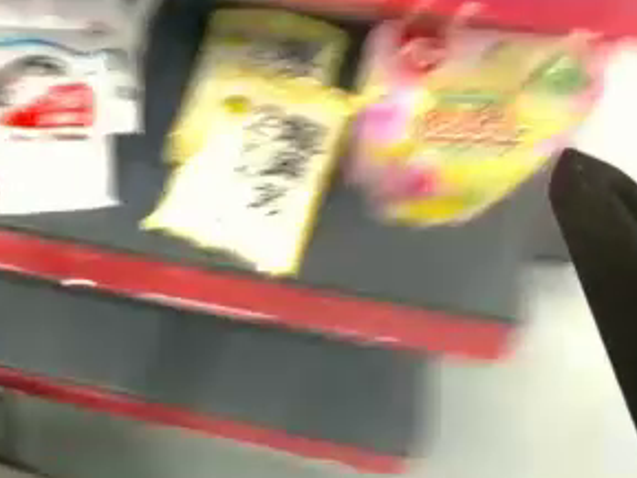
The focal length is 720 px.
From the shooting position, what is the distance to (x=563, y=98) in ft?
1.767

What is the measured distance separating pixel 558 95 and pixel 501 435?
0.684 meters

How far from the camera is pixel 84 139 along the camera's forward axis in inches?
25.24

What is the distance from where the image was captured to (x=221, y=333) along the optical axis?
1034mm

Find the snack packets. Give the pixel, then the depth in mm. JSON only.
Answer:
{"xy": [51, 91], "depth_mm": 642}

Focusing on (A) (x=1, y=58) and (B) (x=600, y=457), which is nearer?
(A) (x=1, y=58)

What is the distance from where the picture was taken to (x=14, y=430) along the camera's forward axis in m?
1.010

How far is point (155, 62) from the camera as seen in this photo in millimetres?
718

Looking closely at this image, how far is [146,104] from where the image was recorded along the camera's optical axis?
2.282 ft

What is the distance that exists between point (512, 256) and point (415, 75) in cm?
22.5

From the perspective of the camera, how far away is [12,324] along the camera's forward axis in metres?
0.999

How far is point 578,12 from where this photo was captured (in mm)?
279

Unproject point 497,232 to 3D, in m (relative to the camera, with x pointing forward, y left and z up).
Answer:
(0.691, -0.159, 0.007)

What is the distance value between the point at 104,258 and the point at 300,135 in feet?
0.700

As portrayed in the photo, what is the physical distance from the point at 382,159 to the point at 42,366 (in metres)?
0.624

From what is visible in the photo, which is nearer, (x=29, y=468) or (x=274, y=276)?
(x=274, y=276)

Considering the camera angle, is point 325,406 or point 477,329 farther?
point 325,406

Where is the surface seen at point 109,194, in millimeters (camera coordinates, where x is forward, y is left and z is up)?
(651, 193, 40)
